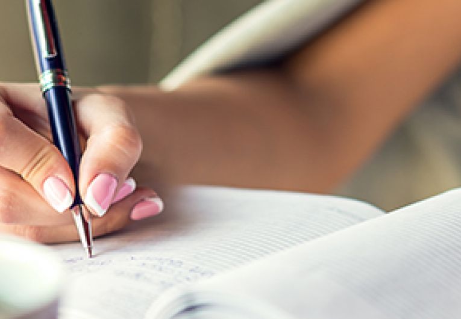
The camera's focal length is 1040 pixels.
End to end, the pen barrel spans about 5 cm.
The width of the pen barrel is 1 cm.
